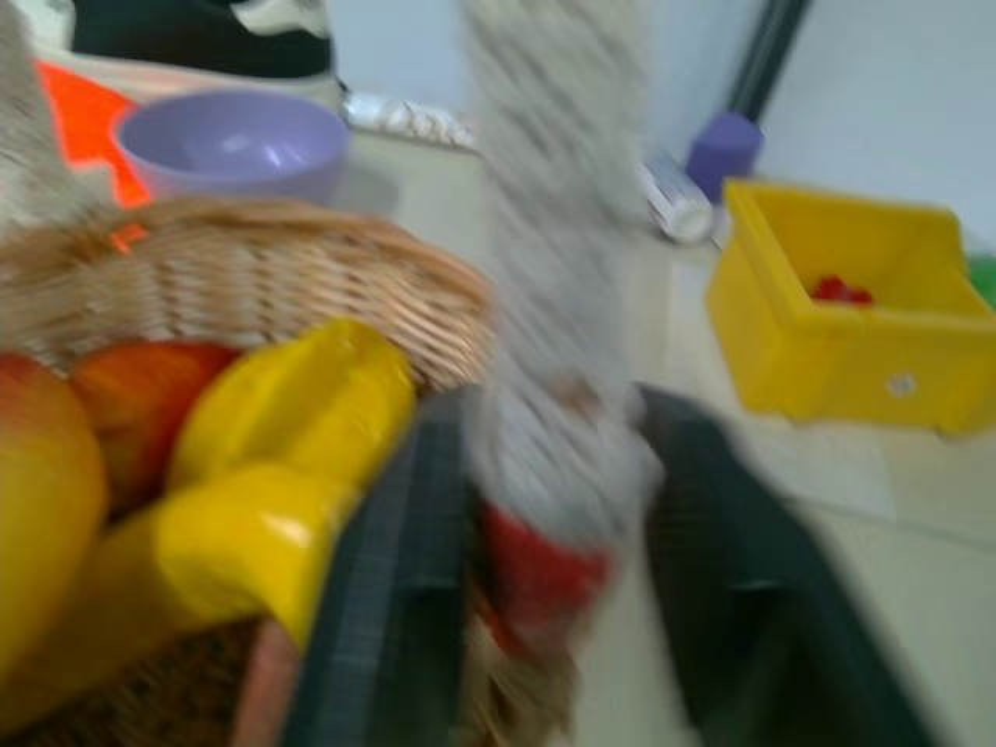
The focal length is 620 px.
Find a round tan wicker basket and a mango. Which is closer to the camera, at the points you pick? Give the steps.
Round tan wicker basket: pixel (237, 273), depth: about 23.1 cm
Mango: pixel (140, 389), depth: about 19.6 cm
Comparison: 19.6 < 23.1
Closer: mango
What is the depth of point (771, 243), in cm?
32.9
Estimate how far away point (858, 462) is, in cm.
33.1
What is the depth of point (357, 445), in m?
0.192
